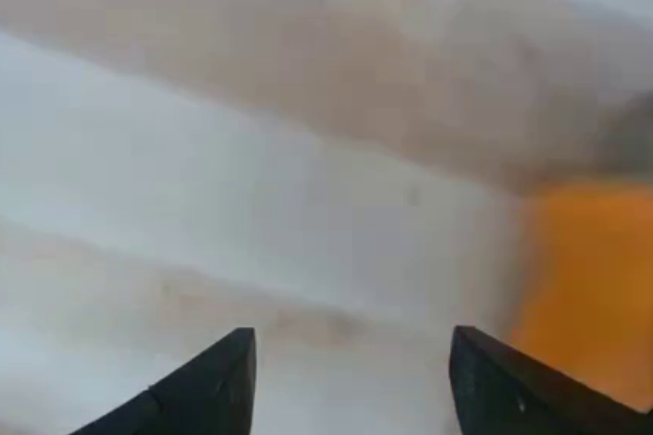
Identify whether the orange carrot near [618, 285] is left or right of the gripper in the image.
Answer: Right.
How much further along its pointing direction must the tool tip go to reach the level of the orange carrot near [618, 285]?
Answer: Approx. 0.020 m.
